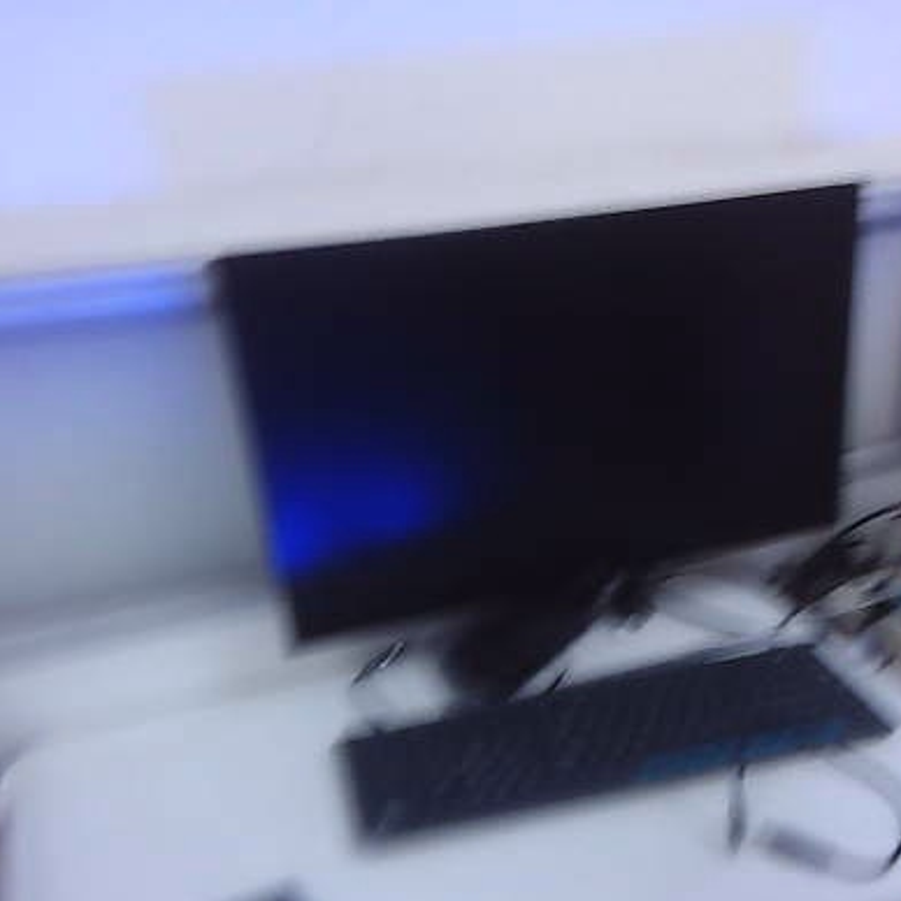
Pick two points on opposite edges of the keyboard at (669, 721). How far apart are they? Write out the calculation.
True size ≈ 41.9 cm
Endpoints: (352, 789), (843, 685)
Size in the image = √((843 − 352)² + (789 − 685)²) = 502 px
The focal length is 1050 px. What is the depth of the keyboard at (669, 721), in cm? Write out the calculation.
Distance = focal length × true size ÷ size in the image = 1050 × 41.9 ÷ 502 = 87.6 cm
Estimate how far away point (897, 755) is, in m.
0.85
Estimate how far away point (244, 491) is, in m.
0.91
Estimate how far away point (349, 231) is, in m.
0.89
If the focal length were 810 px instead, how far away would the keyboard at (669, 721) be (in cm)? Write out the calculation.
Distance = focal length × true size ÷ size in the image = 810 × 41.9 ÷ 502 = 67.6 cm
